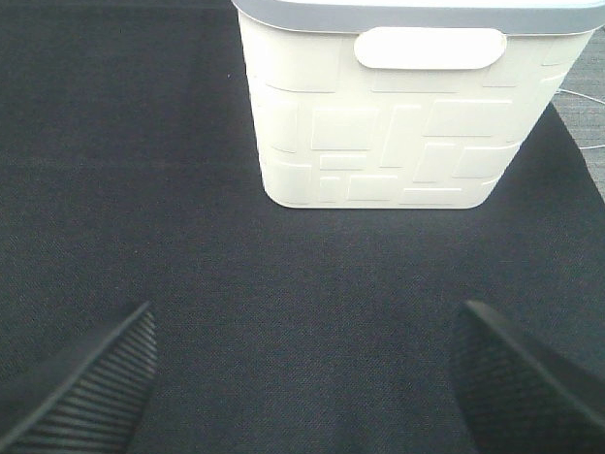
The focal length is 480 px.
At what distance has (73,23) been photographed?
601 millimetres

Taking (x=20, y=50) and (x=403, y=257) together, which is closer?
(x=403, y=257)

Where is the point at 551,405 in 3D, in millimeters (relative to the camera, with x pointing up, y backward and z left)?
(-30, -82, -41)

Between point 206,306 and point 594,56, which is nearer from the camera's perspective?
point 206,306

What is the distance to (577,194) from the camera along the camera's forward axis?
1.571ft

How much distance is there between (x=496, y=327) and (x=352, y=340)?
0.28 metres

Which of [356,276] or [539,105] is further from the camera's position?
[356,276]

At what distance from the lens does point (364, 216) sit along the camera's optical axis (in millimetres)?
448

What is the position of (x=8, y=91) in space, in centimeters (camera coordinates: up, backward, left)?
(14.5, -52.1, 31.5)

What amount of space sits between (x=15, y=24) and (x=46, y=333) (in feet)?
1.40

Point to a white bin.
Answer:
(400, 120)

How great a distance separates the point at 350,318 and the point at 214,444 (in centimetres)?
13.3

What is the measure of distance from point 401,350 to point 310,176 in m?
0.16

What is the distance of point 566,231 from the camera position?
0.45 metres

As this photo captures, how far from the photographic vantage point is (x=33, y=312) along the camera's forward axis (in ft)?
1.24

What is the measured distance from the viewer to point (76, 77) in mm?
542

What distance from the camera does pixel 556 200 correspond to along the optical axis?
18.59 inches

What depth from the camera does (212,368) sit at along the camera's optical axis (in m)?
0.36
